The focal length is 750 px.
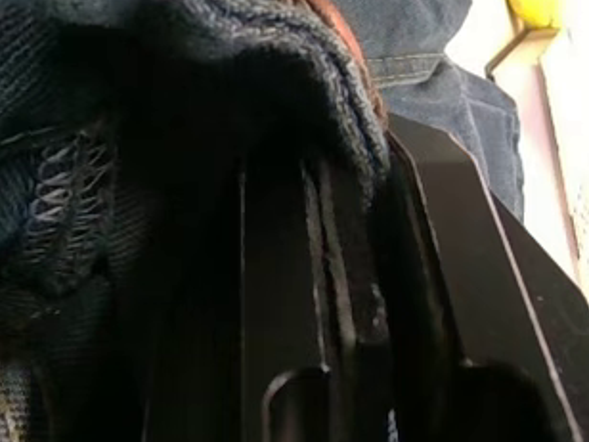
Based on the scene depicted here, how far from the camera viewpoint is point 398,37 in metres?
0.265

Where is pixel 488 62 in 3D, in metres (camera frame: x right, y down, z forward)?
(0.138, -0.114, 0.535)

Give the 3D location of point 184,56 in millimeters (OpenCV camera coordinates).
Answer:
(-10, -15, 69)

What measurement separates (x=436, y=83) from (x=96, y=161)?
215 mm

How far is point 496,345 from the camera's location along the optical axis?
6.1 centimetres

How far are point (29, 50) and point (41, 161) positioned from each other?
0.057 ft

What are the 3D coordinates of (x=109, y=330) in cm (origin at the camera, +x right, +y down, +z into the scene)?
(-2.4, 1.4, 9.7)

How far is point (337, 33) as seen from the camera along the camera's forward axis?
0.249 ft

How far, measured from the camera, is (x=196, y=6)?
6.3cm

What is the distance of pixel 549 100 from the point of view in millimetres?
520

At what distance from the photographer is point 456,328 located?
0.061m

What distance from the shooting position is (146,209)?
94mm

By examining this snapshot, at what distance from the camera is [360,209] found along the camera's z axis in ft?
0.239

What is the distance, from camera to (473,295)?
64 mm
